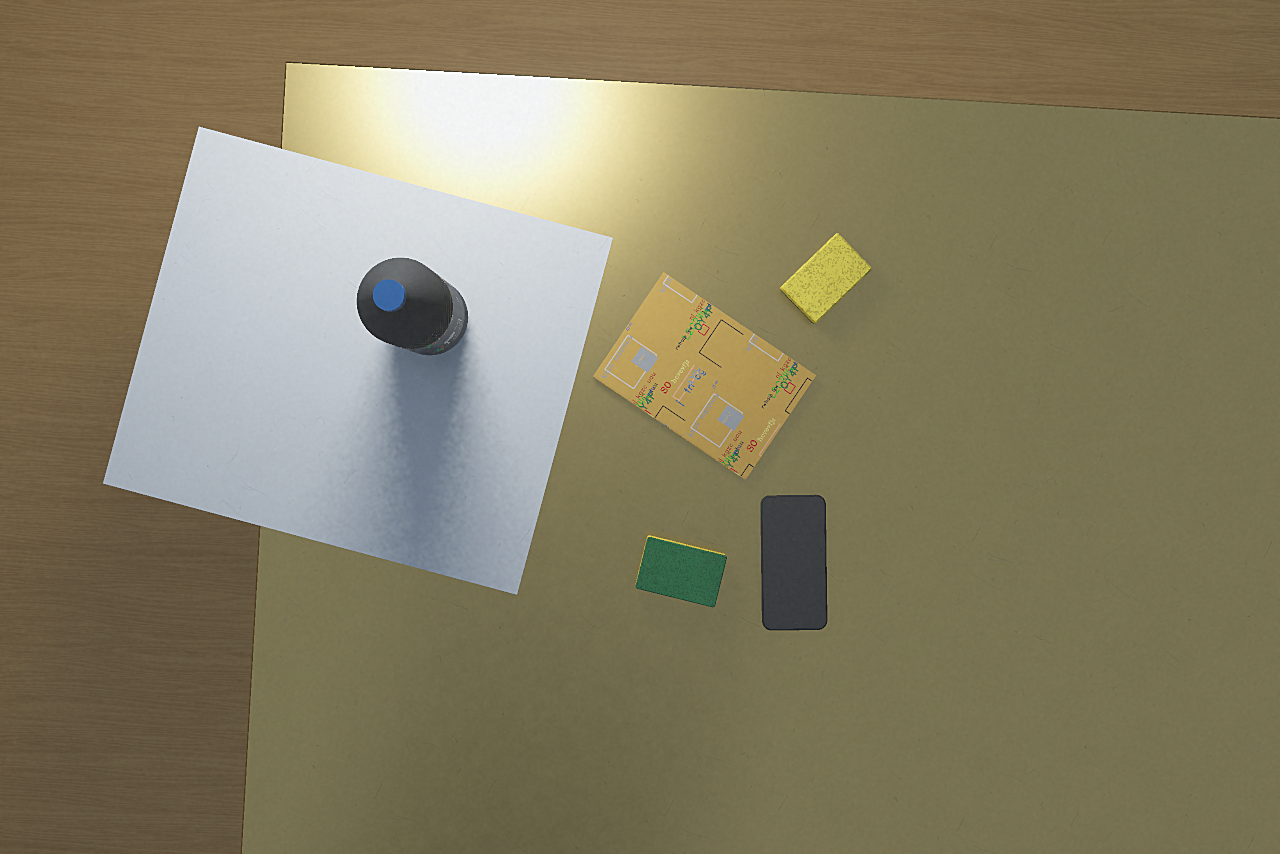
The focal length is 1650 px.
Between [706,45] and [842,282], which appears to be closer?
[842,282]

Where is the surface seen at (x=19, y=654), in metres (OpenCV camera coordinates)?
(-1.043, 0.382, 2.781)

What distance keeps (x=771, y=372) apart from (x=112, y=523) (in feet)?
4.567

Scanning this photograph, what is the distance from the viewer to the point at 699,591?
1.859 m

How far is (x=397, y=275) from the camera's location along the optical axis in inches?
63.66

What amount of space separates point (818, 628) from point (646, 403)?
32.2 cm

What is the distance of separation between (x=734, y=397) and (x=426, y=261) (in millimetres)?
384

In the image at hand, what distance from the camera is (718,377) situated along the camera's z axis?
187.9 centimetres

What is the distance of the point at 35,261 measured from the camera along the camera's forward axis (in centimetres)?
278.2

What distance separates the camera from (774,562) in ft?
6.175

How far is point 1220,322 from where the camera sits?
1891mm

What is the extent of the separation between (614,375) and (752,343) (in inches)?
6.34

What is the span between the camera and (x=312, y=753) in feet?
6.201

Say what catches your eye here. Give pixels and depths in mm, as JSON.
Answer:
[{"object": "bottle", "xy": [411, 307], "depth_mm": 1612}, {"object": "sponge", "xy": [825, 278], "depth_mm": 1860}]

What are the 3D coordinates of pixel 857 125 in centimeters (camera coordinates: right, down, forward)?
(24.9, -34.5, 189.1)

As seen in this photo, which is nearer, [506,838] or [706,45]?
[506,838]

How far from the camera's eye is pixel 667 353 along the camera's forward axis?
187.9 cm
